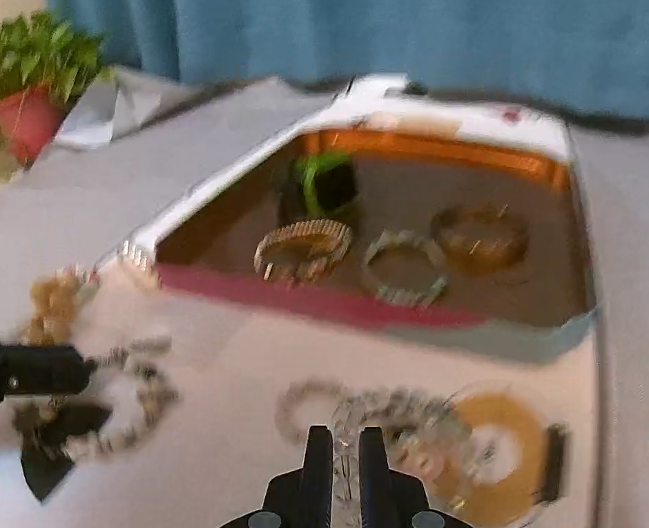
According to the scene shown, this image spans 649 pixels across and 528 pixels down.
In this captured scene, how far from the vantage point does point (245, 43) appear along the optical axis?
674 mm

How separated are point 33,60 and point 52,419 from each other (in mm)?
600

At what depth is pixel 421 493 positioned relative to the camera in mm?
85

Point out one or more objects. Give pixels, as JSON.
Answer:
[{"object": "gold bangle", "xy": [516, 252]}, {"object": "clear crystal bracelet", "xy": [395, 418]}]

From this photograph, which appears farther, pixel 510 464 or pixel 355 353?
pixel 355 353

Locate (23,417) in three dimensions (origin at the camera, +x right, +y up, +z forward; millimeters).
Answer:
(-159, -72, 171)

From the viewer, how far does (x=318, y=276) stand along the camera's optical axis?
236mm

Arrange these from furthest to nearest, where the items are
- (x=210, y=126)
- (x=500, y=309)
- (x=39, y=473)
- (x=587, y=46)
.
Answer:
(x=210, y=126), (x=587, y=46), (x=500, y=309), (x=39, y=473)

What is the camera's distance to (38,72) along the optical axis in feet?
1.760

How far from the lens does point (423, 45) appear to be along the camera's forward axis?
503mm

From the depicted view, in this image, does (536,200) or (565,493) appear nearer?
(565,493)

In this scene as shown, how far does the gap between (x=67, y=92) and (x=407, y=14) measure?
0.530 metres

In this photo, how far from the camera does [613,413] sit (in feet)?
0.450

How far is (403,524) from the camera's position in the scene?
0.074m

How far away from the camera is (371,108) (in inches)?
21.23

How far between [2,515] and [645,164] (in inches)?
23.10

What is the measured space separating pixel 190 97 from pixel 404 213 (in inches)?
22.46

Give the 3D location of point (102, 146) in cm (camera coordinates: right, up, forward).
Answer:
(-35.7, 20.0, 60.8)
